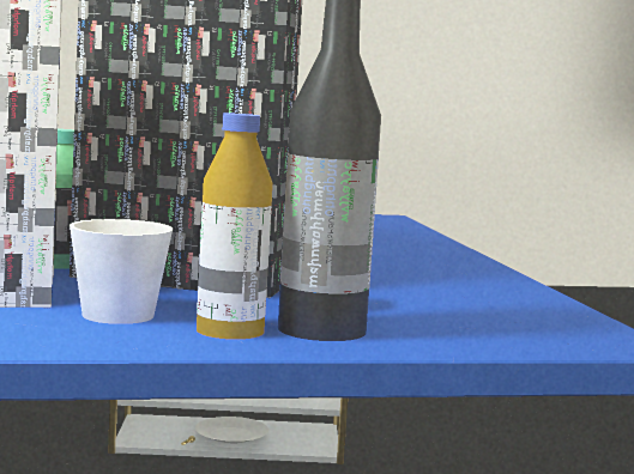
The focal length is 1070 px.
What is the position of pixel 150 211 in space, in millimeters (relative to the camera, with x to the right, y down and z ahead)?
(-162, -25, 1044)

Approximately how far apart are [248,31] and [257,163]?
0.192 metres

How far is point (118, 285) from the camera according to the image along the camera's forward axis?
886 mm

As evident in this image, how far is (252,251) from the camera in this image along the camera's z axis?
2.830 ft

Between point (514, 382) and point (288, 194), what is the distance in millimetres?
239

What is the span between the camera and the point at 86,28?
3.384 feet

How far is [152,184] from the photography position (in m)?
1.039

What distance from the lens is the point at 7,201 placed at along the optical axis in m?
0.915

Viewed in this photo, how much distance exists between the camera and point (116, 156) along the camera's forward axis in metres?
1.043

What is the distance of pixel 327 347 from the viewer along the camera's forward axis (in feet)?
2.826

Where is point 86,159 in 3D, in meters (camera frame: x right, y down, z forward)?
(-0.225, -0.076, 1.050)

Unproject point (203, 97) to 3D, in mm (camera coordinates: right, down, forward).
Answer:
(-108, -133, 1017)

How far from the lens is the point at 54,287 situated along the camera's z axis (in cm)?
102.0

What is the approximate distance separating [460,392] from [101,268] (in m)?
0.308

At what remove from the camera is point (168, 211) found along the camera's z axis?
1040 millimetres
